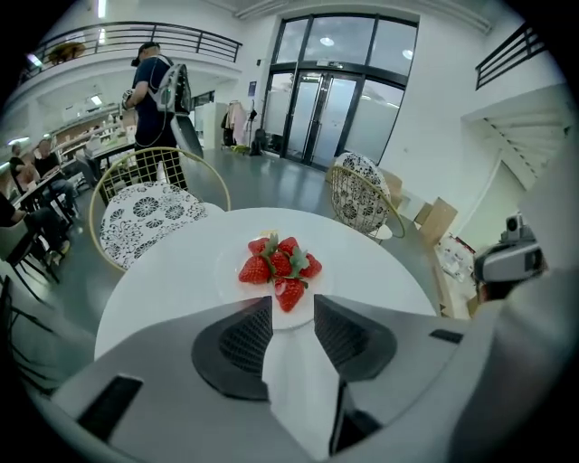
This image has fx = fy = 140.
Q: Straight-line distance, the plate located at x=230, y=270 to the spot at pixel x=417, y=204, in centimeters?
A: I get 343.6 cm.
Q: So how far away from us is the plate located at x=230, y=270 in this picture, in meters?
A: The camera is 0.158 m from the plate located at x=230, y=270.
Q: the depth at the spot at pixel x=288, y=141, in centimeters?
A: Depth: 339.7 cm.
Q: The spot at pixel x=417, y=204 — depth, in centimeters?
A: Roughly 222.2 cm.
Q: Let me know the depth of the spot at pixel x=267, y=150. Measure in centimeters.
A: It's 381.5 cm away.
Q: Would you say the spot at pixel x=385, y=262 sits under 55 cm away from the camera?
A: Yes
